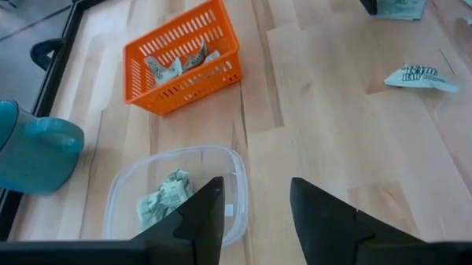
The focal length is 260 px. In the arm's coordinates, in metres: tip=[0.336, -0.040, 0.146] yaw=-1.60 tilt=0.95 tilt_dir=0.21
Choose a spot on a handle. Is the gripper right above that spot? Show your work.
Handle: at (58, 132)
Spot straight below the gripper: (298, 247)
Gap right in the image: about -0.269 m
Gap up in the image: about 0.138 m
Image right, in the arm's axes = (cos(yaw), sin(yaw)) = (cos(-1.60), sin(-1.60)) = (-0.029, -1.000)
Image up, in the arm's axes = (-sin(yaw), cos(yaw)) = (1.000, -0.029)
Move = gap right * image right + gap up * image up = -0.269 * (-0.029, -1.000) + 0.138 * (1.000, -0.029) = (0.146, 0.265) m
Goal = tip + move = (0.336, -0.040) + (0.146, 0.265) = (0.482, 0.225) m
Length of the move = sqrt(0.146^2 + 0.265^2) = 0.303 m
Lined up (within 0.02 m)? 0.303 >= 0.02, so no
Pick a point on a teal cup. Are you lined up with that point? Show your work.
Teal cup: at (32, 145)
Spot straight below the gripper: (298, 247)
Gap right in the image: about -0.298 m
Gap up in the image: about 0.121 m
Image right, in the arm's axes = (cos(yaw), sin(yaw)) = (cos(-1.60), sin(-1.60)) = (-0.029, -1.000)
Image up, in the arm's axes = (-sin(yaw), cos(yaw)) = (1.000, -0.029)
Move = gap right * image right + gap up * image up = -0.298 * (-0.029, -1.000) + 0.121 * (1.000, -0.029) = (0.130, 0.294) m
Goal = tip + move = (0.336, -0.040) + (0.130, 0.294) = (0.466, 0.254) m
Length of the move = sqrt(0.130^2 + 0.294^2) = 0.321 m
Lined up (within 0.02 m)? 0.321 >= 0.02, so no
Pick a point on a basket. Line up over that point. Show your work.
Basket: at (172, 42)
Spot straight below the gripper: (298, 247)
Gap right in the image: about -0.134 m
Gap up in the image: about 0.273 m
Image right, in the arm's axes = (cos(yaw), sin(yaw)) = (cos(-1.60), sin(-1.60)) = (-0.029, -1.000)
Image up, in the arm's axes = (-sin(yaw), cos(yaw)) = (1.000, -0.029)
Move = gap right * image right + gap up * image up = -0.134 * (-0.029, -1.000) + 0.273 * (1.000, -0.029) = (0.277, 0.126) m
Goal = tip + move = (0.336, -0.040) + (0.277, 0.126) = (0.613, 0.086) m
Length of the move = sqrt(0.277^2 + 0.126^2) = 0.304 m
Already lined up (within 0.02 m)? 0.304 >= 0.02, so no
